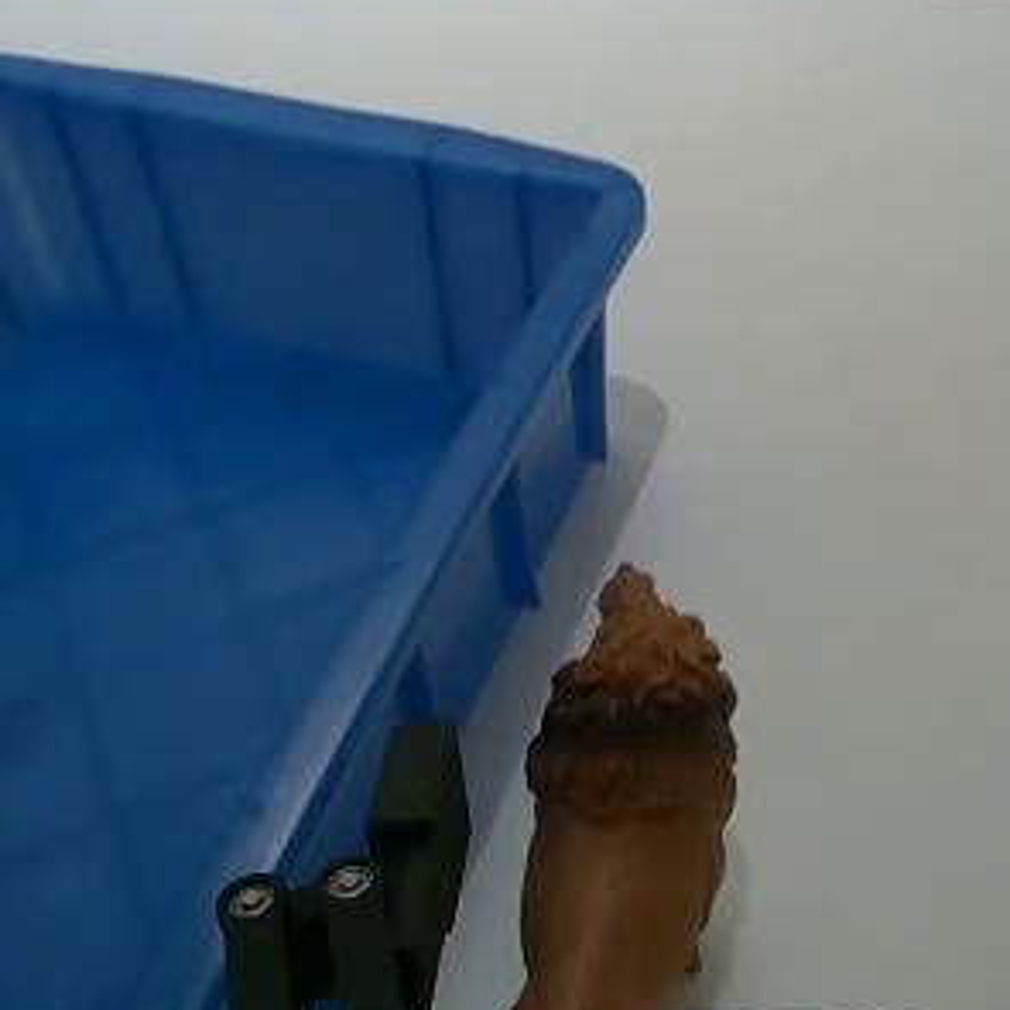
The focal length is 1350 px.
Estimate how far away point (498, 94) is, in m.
0.454
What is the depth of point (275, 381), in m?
0.347
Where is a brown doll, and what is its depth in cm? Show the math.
Location: (631, 754)
Opposite edges: (537, 816), (720, 840)
Apparent size = sqrt((720 - 537)**2 + (840 - 816)**2) = 185 px
Real size ~ 2.9 cm
Depth = focal length * real size / apparent size = 1350 * 2.9 / 185 = 21.2 cm
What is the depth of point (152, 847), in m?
0.255
